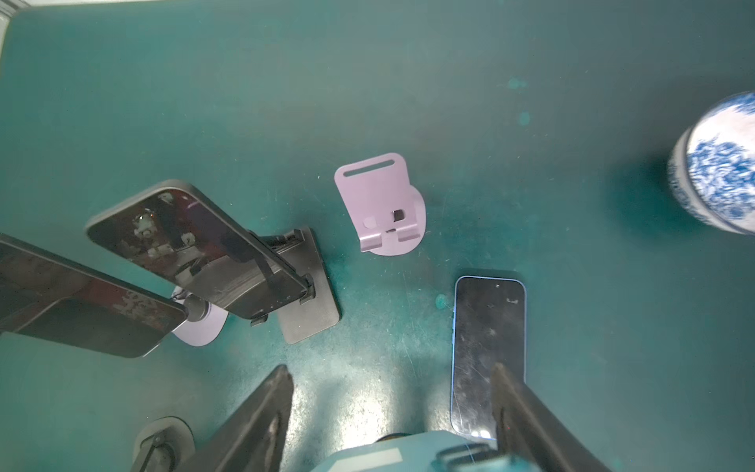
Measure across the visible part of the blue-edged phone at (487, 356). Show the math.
True size ≈ 7.1 cm
Edge pixels: (453, 356), (525, 358)
Apparent size = √((525 − 453)² + (358 − 356)²) = 72 px
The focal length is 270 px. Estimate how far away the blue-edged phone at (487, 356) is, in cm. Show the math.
Distance = focal length × true size / apparent size = 270 × 7.1 / 72 = 26.6 cm
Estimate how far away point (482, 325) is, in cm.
27.7
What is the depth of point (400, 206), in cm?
23.9
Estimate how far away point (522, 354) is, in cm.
26.9
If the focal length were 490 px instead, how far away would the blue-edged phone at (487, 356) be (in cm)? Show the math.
Distance = focal length × true size / apparent size = 490 × 7.1 / 72 = 48.3 cm
